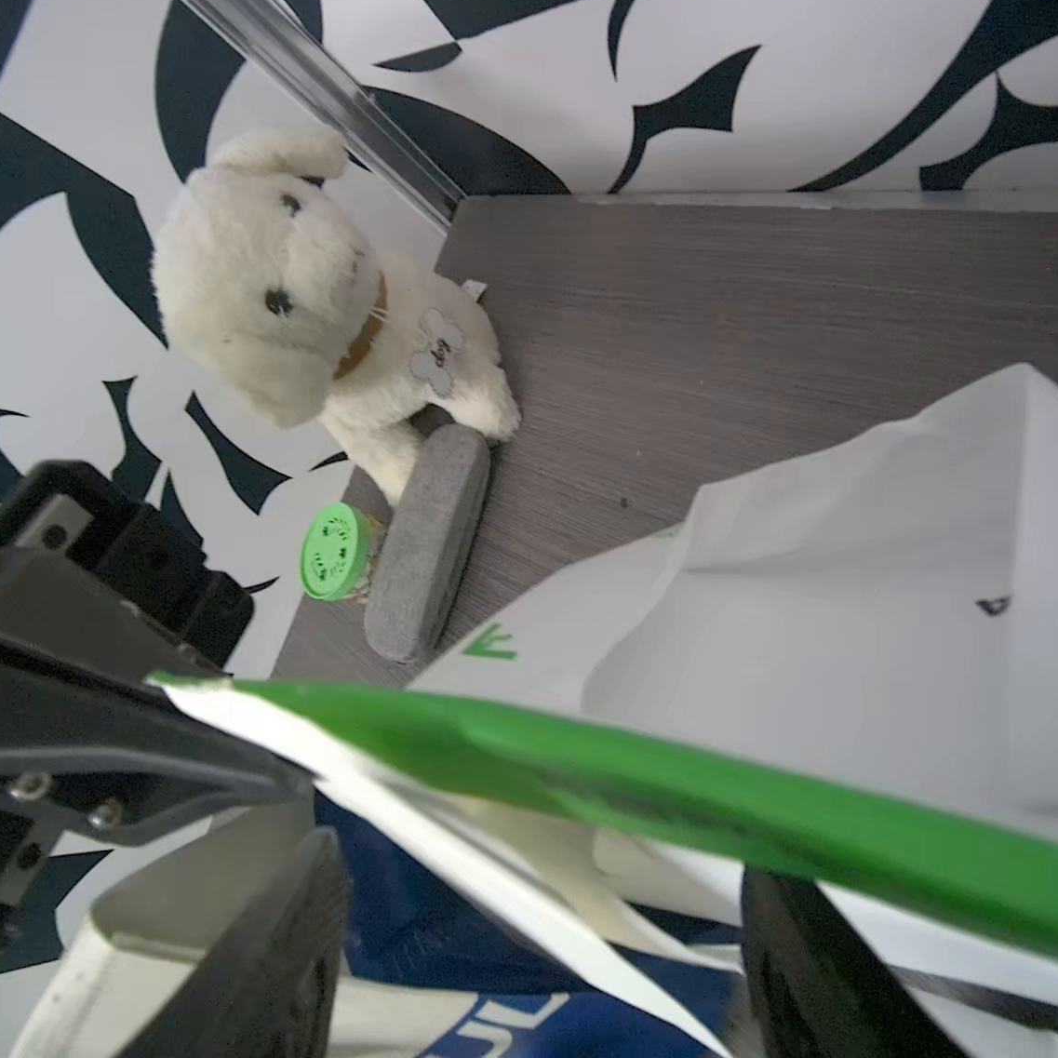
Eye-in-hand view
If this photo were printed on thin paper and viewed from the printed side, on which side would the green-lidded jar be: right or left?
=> left
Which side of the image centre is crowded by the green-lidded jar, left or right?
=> left
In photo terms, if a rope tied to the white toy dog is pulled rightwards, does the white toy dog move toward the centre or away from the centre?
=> toward the centre
